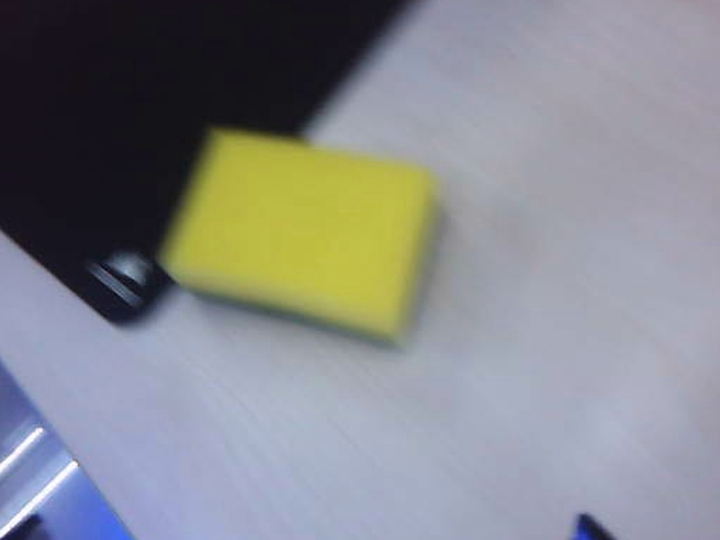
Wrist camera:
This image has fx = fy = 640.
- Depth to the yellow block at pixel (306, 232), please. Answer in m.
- around 0.258 metres
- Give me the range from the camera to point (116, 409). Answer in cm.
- around 27.8 centimetres
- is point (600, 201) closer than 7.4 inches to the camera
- nope
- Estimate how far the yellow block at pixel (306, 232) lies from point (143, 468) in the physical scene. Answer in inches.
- around 4.6 inches
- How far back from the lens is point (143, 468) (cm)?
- around 26.3 centimetres
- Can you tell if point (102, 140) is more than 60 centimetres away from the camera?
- nope
